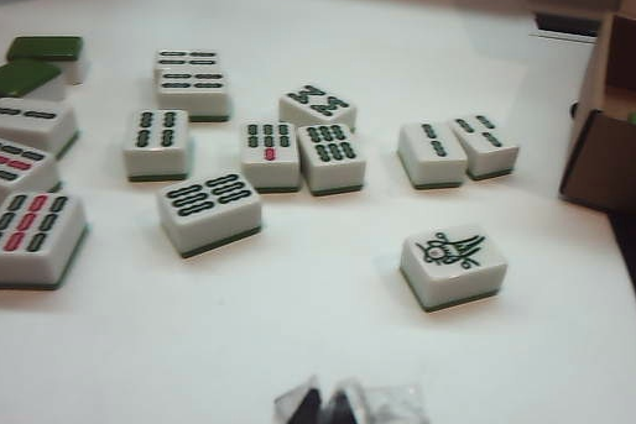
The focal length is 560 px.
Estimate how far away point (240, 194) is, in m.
0.289
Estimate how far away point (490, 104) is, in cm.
44.8
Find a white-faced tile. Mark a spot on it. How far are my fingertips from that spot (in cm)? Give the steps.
Where the fingertips would meet: at (325, 413), depth ≈ 9.5 cm
White-faced tile: at (453, 266), depth ≈ 26.5 cm
Ahead = object depth - fingertip depth = 26.5 - 9.5 = 17.0 cm
Right of the fingertips ≈ 4.4 cm
Down from the fingertips ≈ -0.1 cm
Straight-line distance = sqrt(ahead^2 + right^2 + down^2) = sqrt(17.0^2 + 4.4^2 + (-0.1)^2) = 17.6 cm
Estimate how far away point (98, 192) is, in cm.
31.1
